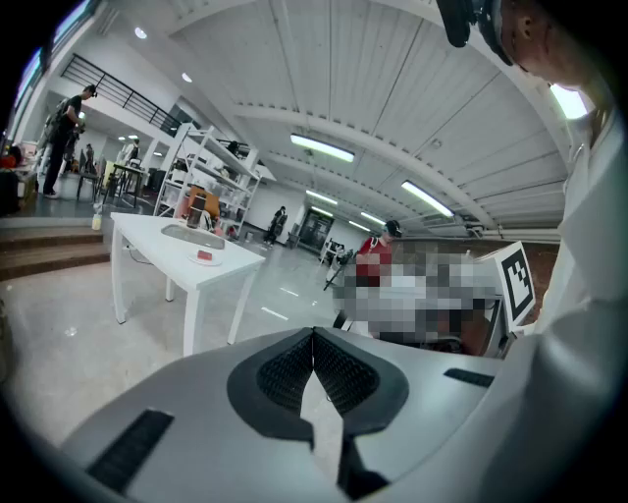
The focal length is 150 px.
[INFO] distance camera to the spot at (223,292) (cm): 164
[INFO] depth at the meat at (204,255) (cm): 54
[INFO] distance from camera to the spot at (439,168) (cm): 179
[INFO] viewer distance to the spot at (353,231) (cm): 500
